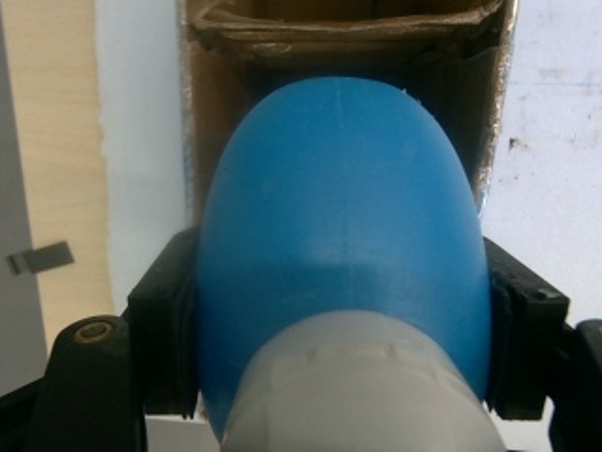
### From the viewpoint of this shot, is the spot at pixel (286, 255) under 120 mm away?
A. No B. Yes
B.

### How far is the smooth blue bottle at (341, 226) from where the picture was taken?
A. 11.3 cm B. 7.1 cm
B.

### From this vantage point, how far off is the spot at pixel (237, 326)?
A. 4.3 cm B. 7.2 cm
B.

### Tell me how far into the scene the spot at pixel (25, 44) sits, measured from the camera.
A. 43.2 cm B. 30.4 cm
B.

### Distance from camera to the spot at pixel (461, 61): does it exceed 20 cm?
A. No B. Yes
A.

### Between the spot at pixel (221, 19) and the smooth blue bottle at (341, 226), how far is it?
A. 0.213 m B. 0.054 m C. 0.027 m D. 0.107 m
D.

